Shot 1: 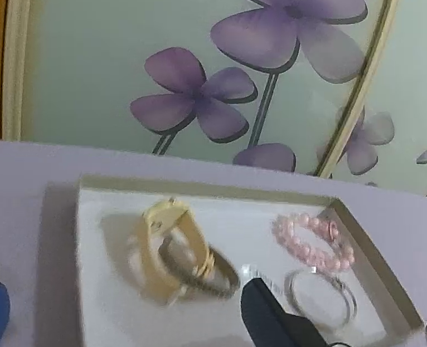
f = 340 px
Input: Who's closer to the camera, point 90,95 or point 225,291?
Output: Point 225,291 is closest.
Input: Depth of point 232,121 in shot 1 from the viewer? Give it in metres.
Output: It's 0.793 m away.
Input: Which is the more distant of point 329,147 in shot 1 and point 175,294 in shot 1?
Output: My answer is point 329,147 in shot 1.
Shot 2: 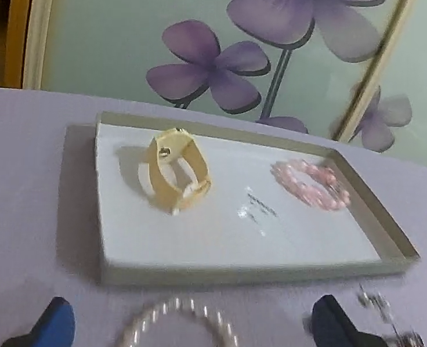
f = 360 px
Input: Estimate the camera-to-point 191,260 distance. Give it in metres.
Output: Depth: 0.250 m.
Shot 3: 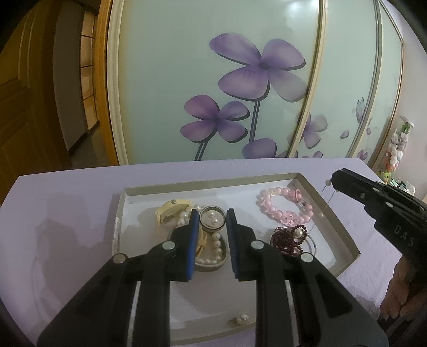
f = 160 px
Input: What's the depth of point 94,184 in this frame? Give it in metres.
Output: About 0.229 m.
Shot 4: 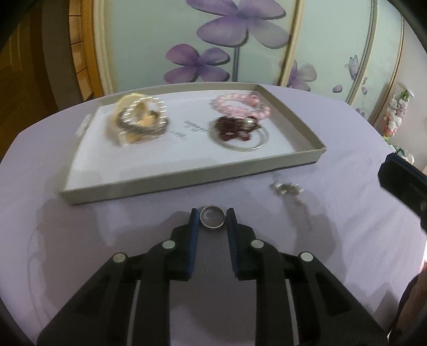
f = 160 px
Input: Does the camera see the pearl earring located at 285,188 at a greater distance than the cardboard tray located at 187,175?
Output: yes
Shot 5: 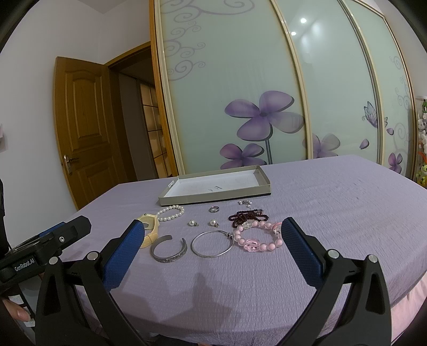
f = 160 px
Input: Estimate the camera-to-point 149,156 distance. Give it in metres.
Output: 2.700 m or so.
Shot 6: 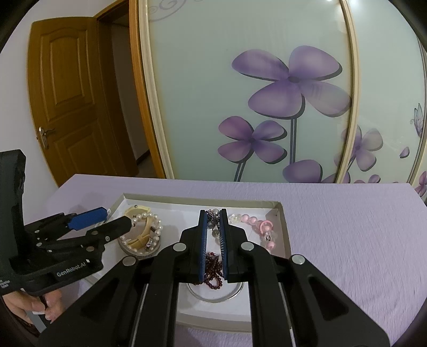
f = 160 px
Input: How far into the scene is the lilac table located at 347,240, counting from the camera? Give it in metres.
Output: About 0.176 m.
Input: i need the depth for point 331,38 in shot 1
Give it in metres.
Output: I'd say 0.744 m.
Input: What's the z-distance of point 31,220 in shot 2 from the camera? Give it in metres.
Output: Around 0.230 m.
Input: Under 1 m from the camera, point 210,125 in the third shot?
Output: yes
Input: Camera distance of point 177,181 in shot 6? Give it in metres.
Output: I'd say 0.364 m.
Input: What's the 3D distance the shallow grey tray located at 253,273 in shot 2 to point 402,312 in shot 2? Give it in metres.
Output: 0.165 m or so.
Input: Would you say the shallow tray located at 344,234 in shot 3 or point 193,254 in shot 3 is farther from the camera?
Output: The shallow tray located at 344,234 in shot 3.
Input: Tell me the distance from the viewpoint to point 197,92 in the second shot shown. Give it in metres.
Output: The camera is 0.811 m from point 197,92 in the second shot shown.
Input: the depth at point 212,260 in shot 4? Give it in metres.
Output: Maybe 0.108 m.
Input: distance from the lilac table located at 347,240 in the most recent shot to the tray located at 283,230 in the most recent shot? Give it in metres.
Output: ~0.118 m
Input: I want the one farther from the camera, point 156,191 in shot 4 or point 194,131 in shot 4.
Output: It's point 194,131 in shot 4.
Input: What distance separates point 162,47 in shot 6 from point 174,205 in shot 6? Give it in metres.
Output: About 0.589 m apart.
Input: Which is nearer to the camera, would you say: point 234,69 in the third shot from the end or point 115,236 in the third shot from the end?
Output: Closer: point 115,236 in the third shot from the end
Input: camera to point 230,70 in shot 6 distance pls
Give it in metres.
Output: 0.494 m.
